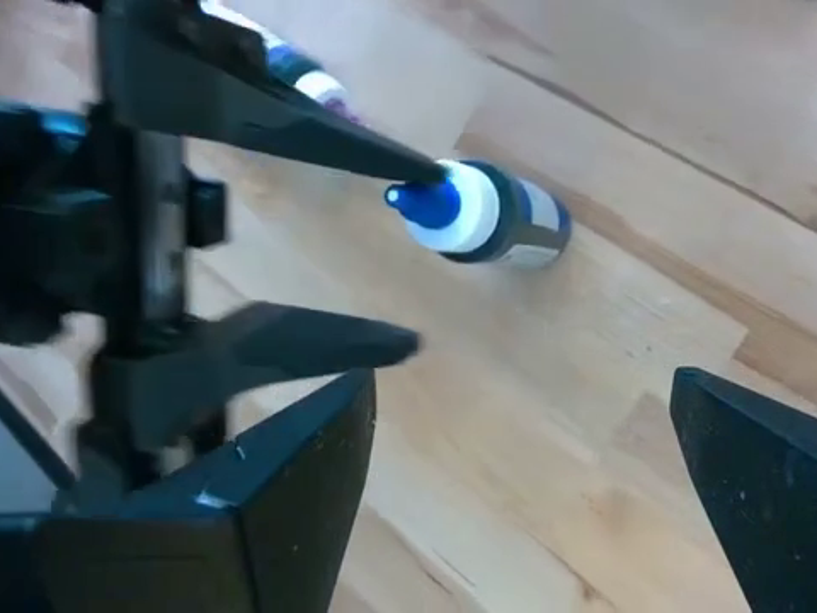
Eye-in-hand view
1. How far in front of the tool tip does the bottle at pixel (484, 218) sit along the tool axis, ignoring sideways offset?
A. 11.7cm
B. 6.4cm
B
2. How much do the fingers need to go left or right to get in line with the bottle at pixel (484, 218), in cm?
left: 1.1cm
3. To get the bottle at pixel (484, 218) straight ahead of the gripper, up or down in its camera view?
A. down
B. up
B
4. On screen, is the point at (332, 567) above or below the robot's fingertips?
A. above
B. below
B
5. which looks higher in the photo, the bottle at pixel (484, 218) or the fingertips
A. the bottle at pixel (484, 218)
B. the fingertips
A
